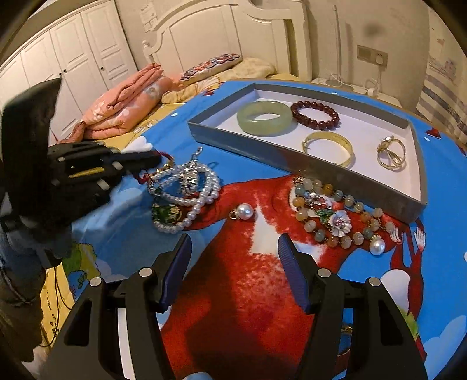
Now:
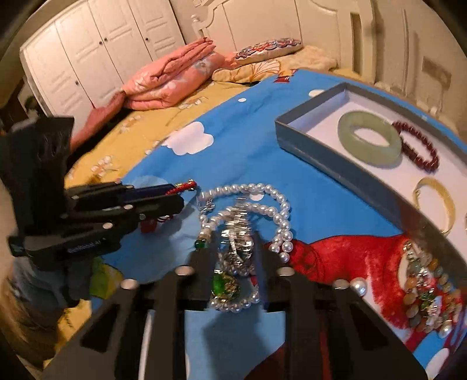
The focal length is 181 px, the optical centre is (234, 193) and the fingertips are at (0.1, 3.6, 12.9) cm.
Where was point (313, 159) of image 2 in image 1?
[219, 143]
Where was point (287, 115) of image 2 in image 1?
[198, 117]
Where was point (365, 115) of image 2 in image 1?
[264, 103]
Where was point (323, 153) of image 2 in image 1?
[224, 136]
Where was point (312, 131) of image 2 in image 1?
[221, 125]
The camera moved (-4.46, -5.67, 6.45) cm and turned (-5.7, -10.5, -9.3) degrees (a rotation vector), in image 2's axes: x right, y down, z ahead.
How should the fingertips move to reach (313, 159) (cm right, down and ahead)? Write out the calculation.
Same point in image 1: (219, 143)
Lens distortion: too large to triangulate
Depth ≈ 15.0 cm
Right of the camera ≈ 7.1 cm
Down from the camera ≈ -3.0 cm
Offset = (right, down, depth) - fingertips = (7.1, -3.0, 15.0) - (0.1, 3.6, 12.9) = (7.0, -6.6, 2.1) cm
Between the fingers? no
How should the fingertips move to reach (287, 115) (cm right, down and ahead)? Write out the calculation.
Same point in image 1: (198, 117)
Lens distortion: too large to triangulate
Depth ≈ 16.8 cm
Right of the camera ≈ 5.4 cm
Down from the camera ≈ -8.0 cm
Offset = (right, down, depth) - fingertips = (5.4, -8.0, 16.8) - (0.1, 3.6, 12.9) = (5.3, -11.6, 3.9) cm
Between the fingers? no
